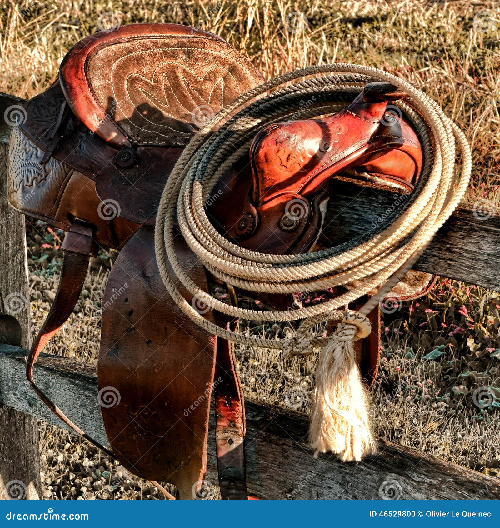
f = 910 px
### Give me the difference in range between the spot at (73, 378) and the spot at (174, 140), the first being farther. Answer in m. Round it.
0.4

### distance from camera to the frayed rope tassel @ (342, 395), in m? Round it.
1.4

### So how far away from us is the spot at (269, 150) in this picture, in m? Round it.
1.4

### From this vantage point, how far off is the spot at (324, 281), in m? Round it.
1.3

### How much is the distance from the spot at (324, 281) to the frayed rope tassel @ (342, 395), in m? Round it.
0.2

